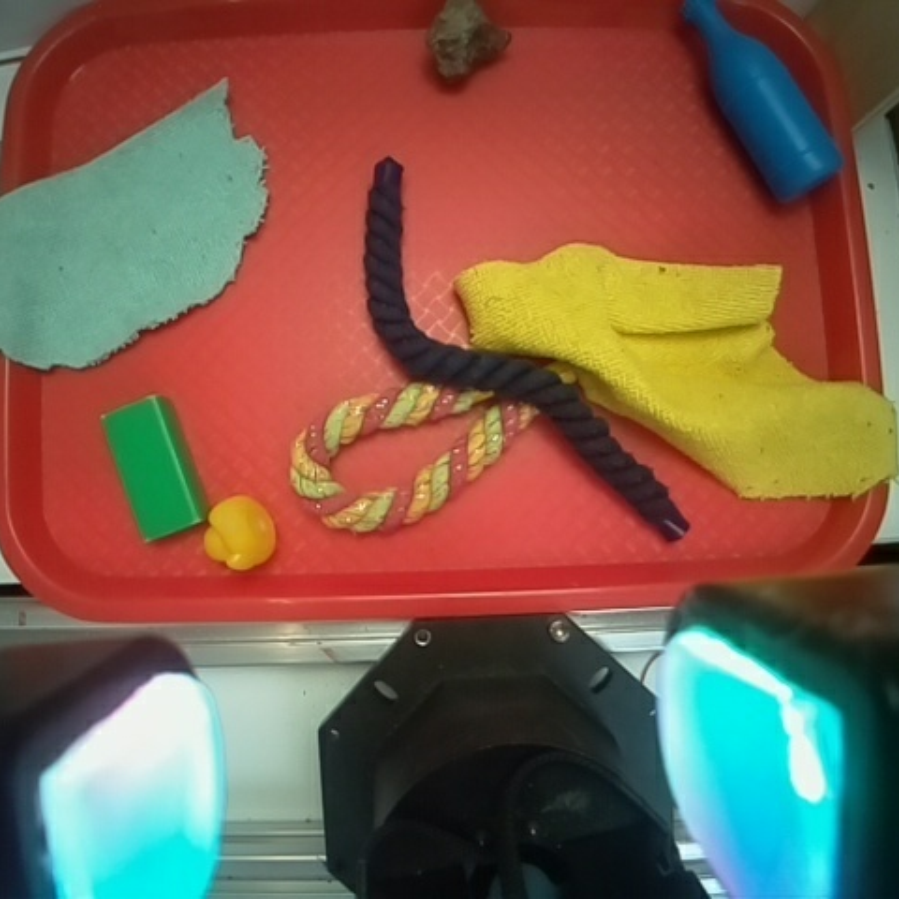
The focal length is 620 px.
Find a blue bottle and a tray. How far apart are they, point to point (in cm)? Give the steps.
Blue bottle: pixel (765, 98), depth ≈ 29.3 cm
Tray: pixel (439, 574), depth ≈ 29.8 cm
Offset in the image plane ≈ 28.6 cm
Depth offset = 29.8 - 29.3 = 0.5 cm
Straight-line distance = √(offset in the image plane² + depth offset²) = √(28.6² + 0.5²) = 28.6 cm
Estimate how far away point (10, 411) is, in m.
0.287
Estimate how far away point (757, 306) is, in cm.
29.3
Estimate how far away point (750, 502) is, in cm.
30.6
